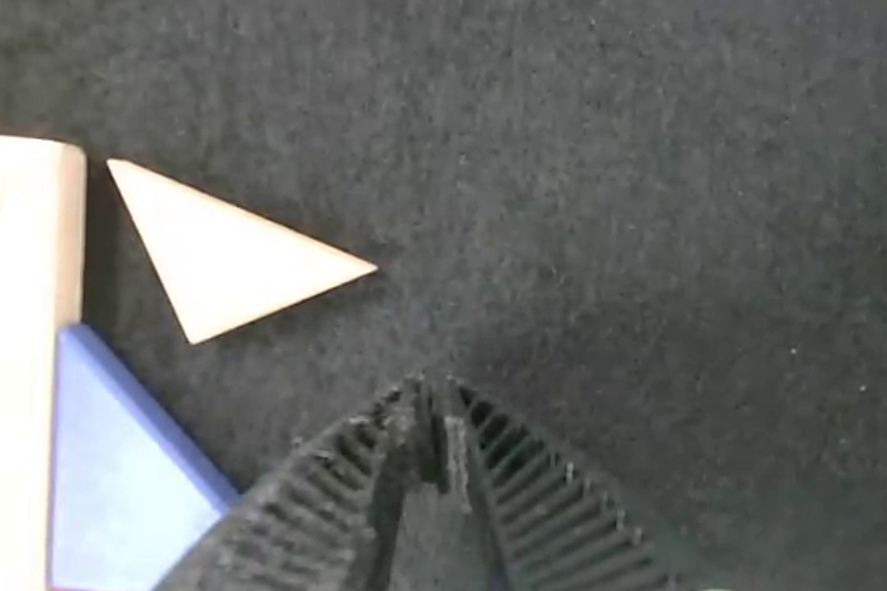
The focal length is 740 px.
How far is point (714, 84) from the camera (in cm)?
13.6
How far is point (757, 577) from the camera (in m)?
0.141
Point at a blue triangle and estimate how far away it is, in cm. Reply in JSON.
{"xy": [136, 495], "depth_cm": 13.3}
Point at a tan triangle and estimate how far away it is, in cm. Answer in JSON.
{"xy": [231, 266], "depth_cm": 13.2}
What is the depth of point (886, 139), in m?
0.136
